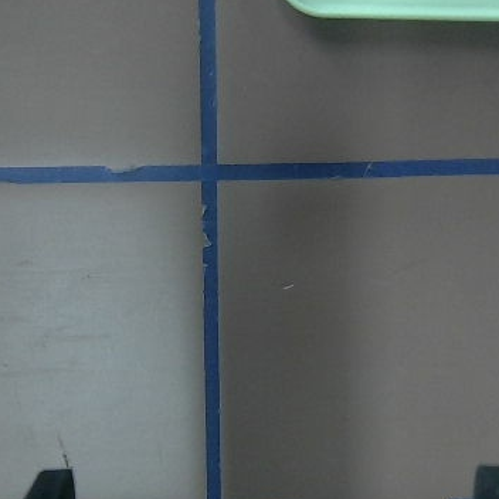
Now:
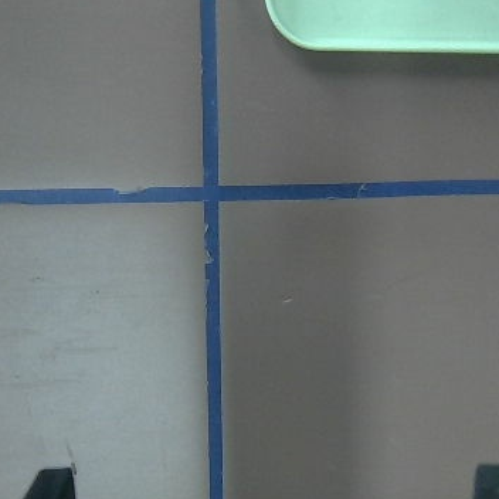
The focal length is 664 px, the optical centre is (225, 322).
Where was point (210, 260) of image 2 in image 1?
[208, 243]
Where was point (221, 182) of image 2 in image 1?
[220, 160]
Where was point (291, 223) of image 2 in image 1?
[293, 204]
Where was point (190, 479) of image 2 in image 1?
[186, 471]
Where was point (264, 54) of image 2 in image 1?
[266, 22]
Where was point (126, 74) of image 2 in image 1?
[118, 43]
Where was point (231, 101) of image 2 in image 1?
[231, 73]
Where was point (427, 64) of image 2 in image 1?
[440, 34]
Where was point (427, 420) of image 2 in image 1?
[433, 411]
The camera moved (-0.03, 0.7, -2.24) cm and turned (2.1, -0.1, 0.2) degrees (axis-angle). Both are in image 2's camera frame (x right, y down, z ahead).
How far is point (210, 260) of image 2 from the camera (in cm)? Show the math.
In image 1: (208, 243)
Lens distortion: small
Without the rotation = (208, 243) rotated by (-2.1, 0.1, -0.2) degrees = (209, 268)
Shift in y = 268 - 260 = 8 px, too small to triangulate
Depth by eye ≈ 44.6 cm
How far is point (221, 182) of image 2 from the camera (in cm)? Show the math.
In image 1: (220, 160)
Lens distortion: small
Without the rotation = (220, 160) rotated by (-2.1, 0.1, -0.2) degrees = (221, 186)
Shift in y = 186 - 182 = 4 px, too small to triangulate
Depth by eye ≈ 43.4 cm
